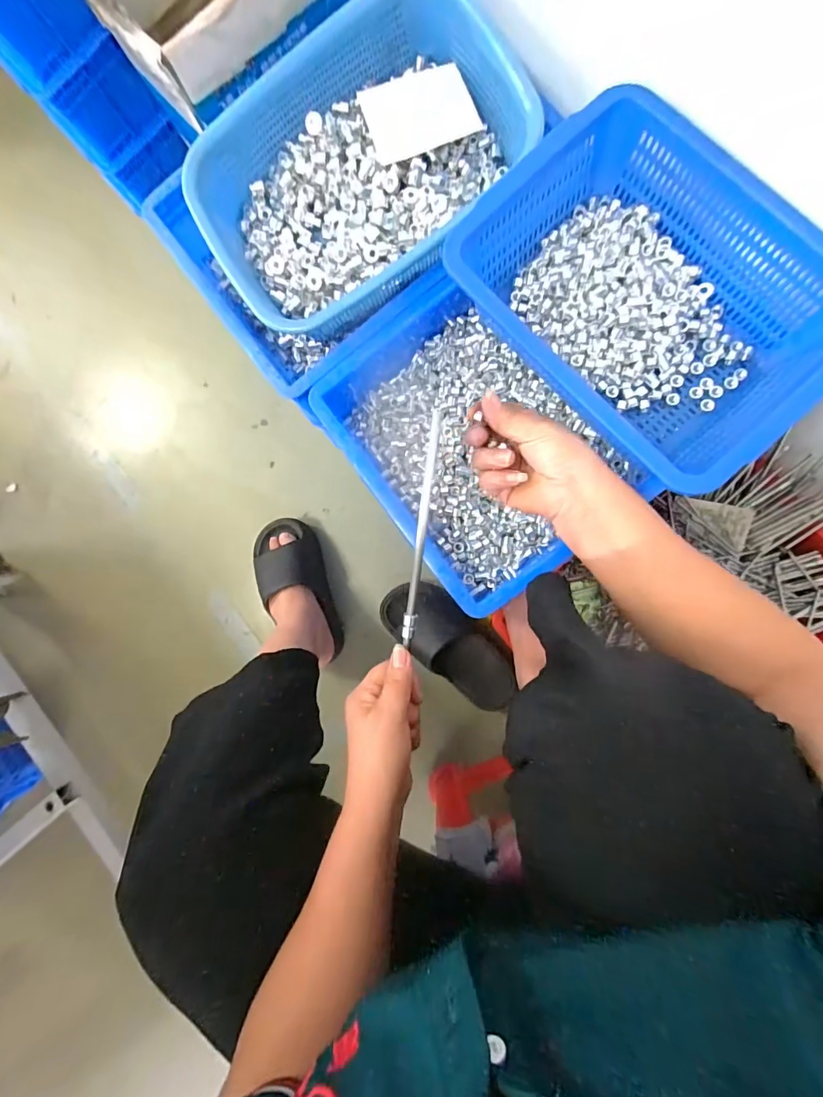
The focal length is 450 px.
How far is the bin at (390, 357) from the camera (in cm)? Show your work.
Endpoints: (373, 319), (561, 565)
True size ≈ 34.1 cm
Apparent size = √((561 - 373)² + (565 - 319)²) = 310 px
Depth = focal length · true size / apparent size = 450 · 34.1 / 310 = 49.5 cm
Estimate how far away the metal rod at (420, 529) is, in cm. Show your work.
Endpoints: (437, 409), (405, 649)
True size ≈ 19.7 cm
Apparent size = √((437 - 405)² + (649 - 409)²) = 242 px
Depth = focal length · true size / apparent size = 450 · 19.7 / 242 = 36.6 cm
